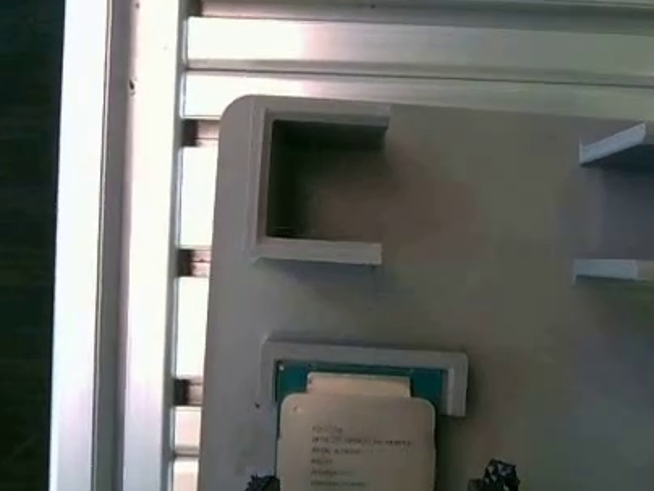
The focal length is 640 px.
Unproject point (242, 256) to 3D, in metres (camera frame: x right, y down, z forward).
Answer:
(-0.025, 0.003, 0.191)

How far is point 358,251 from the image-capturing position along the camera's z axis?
0.497 ft

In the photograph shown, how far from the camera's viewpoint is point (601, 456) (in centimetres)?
19.0

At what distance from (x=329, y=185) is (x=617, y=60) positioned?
0.322ft

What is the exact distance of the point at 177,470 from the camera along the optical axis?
0.651 ft

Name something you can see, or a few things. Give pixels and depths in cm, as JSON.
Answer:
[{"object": "cpu", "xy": [356, 467], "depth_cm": 17.5}, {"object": "fixture tray", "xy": [547, 333], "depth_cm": 19.0}]

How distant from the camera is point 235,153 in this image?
192mm

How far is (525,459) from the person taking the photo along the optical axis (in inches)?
7.50

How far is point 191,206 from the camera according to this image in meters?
0.20

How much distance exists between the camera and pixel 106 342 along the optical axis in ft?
0.65

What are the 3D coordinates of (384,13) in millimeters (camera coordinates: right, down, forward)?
(18, -72, 199)

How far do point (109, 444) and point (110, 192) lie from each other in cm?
7.8

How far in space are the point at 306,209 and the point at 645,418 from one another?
0.391 ft

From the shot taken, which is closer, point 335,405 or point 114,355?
point 335,405

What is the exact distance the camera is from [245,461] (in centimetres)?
19.0

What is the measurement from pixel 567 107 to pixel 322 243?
97 millimetres

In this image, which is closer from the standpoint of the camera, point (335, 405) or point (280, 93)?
point (335, 405)
